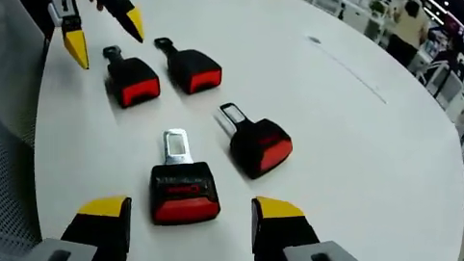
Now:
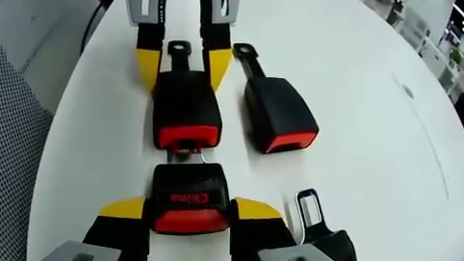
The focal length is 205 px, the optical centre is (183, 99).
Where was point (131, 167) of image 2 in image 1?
[105, 123]
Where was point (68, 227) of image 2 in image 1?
[72, 177]
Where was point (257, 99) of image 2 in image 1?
[176, 64]
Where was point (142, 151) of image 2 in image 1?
[110, 113]
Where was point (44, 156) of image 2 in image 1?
[39, 140]
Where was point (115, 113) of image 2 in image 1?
[83, 98]
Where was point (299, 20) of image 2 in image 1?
[204, 13]
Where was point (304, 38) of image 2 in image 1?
[209, 24]
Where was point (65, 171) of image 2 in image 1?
[59, 142]
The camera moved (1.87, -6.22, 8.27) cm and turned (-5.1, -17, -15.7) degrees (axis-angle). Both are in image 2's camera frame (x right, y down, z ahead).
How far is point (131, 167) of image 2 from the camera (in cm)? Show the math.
In image 1: (105, 123)
Lens distortion: too large to triangulate
Depth by eye ≈ 15.2 cm
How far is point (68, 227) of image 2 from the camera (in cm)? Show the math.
In image 1: (72, 177)
Lens distortion: too large to triangulate
Depth by eye ≈ 11.3 cm
